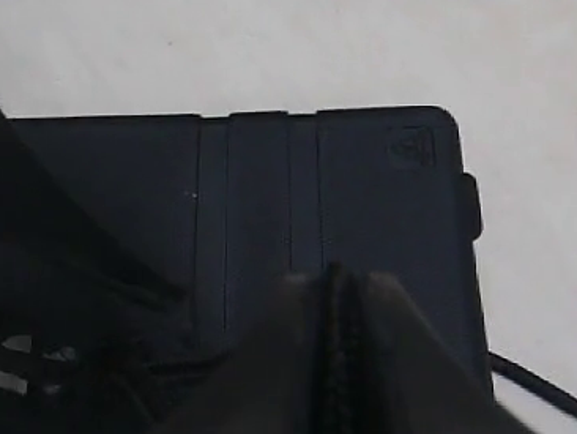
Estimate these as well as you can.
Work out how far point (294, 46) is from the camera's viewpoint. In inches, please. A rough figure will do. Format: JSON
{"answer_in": 16}
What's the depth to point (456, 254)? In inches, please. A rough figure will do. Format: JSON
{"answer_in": 12}
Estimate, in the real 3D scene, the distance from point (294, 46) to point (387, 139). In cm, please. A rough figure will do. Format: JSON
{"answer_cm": 12}
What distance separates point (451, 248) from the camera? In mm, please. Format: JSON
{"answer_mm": 306}
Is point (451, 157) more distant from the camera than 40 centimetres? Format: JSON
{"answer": false}
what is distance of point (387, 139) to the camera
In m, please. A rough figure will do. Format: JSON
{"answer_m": 0.32}
